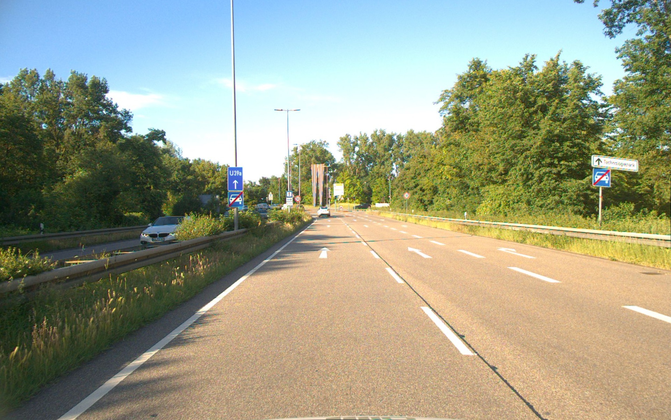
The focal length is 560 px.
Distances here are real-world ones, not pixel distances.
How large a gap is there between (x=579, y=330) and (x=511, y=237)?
64.1 ft

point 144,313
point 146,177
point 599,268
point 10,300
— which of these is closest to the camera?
point 10,300

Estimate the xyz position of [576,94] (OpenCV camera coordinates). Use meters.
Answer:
(13.47, -6.10, 32.32)

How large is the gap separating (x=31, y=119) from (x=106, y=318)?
178 ft

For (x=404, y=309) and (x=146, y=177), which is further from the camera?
(x=146, y=177)

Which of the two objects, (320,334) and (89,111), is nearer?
(320,334)

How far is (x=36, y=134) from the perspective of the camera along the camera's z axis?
59.7m

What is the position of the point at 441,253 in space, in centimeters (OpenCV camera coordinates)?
(350, 154, 1963)

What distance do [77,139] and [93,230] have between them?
33.7 m

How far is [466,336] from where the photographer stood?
695cm

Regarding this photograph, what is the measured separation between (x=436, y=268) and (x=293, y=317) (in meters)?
7.37

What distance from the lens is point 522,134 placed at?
104 feet

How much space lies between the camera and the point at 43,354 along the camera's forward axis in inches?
199

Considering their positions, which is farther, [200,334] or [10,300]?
[200,334]

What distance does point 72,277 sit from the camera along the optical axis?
756 centimetres

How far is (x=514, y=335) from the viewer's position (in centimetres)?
704

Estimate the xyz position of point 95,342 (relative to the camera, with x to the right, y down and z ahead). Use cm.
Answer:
(-260, 136, 597)

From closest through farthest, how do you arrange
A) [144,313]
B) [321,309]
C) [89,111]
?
[144,313], [321,309], [89,111]

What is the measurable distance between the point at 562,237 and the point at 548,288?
10.6 meters

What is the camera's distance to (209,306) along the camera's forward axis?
8.99 meters

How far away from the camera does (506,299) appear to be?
32.5 ft

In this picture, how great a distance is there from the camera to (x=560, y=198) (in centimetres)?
3075

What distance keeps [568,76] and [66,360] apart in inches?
1221
